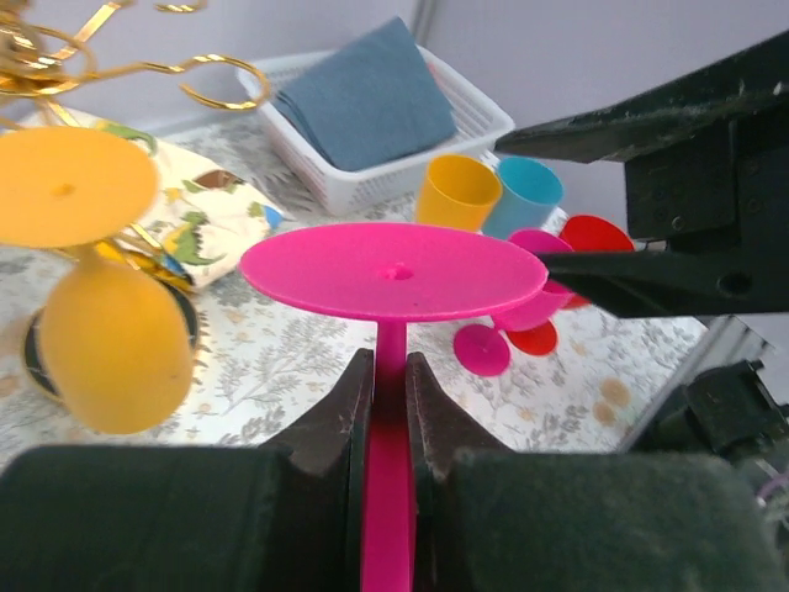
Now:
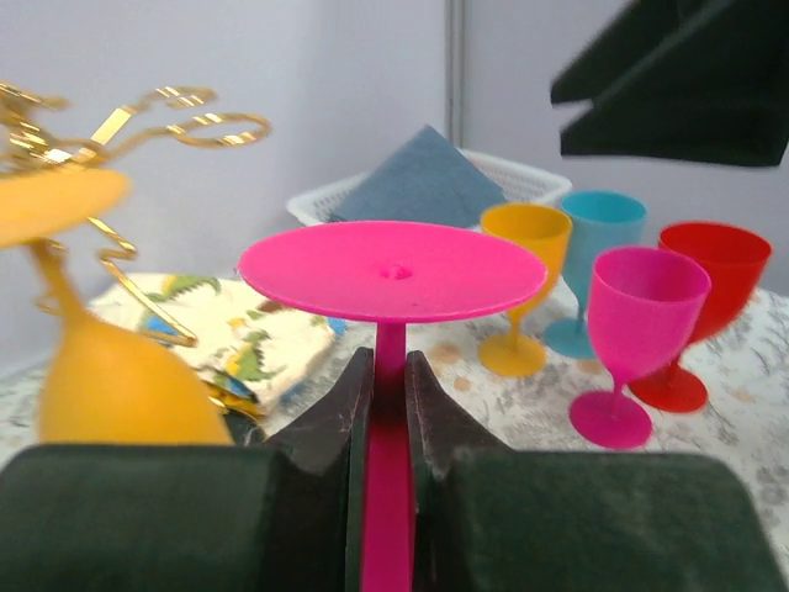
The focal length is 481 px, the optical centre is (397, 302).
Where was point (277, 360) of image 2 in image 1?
[216, 248]
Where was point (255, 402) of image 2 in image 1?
[191, 284]
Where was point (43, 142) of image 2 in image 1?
[31, 45]
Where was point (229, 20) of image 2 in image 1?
out of view
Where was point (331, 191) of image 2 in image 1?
[284, 64]
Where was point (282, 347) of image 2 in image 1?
[221, 235]
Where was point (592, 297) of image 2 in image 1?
hidden
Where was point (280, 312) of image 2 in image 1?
[218, 190]
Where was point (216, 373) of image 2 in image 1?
[153, 248]
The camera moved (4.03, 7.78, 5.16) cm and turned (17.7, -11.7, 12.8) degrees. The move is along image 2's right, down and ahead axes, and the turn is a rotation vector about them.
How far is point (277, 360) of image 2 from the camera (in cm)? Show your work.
Same point in image 1: (216, 248)
Lens distortion: small
With the camera's turn undone = (216, 248) rotated by (-17.7, 11.7, -12.8) degrees = (328, 426)
Shift in y = 426 - 360 = 66 px
Pixels from centre = 426 - 302 = 124 px
Depth = (focal length * move down - pixels from centre * move ahead) / shift = (481 * 7.78 - 124 * 5.16) / 66 = (3742.18 - 639.84) / 66 = 3102.34 / 66 = 47.0 cm
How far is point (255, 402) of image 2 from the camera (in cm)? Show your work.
Same point in image 1: (191, 284)
Lens distortion: small
With the camera's turn undone = (191, 284) rotated by (-17.7, 11.7, -12.8) degrees = (310, 467)
Shift in y = 467 - 402 = 65 px
Pixels from centre = 467 - 302 = 165 px
Depth = (focal length * move down - pixels from centre * move ahead) / shift = (481 * 7.78 - 165 * 5.16) / 65 = (3742.18 - 851.4) / 65 = 2890.78 / 65 = 44.5 cm
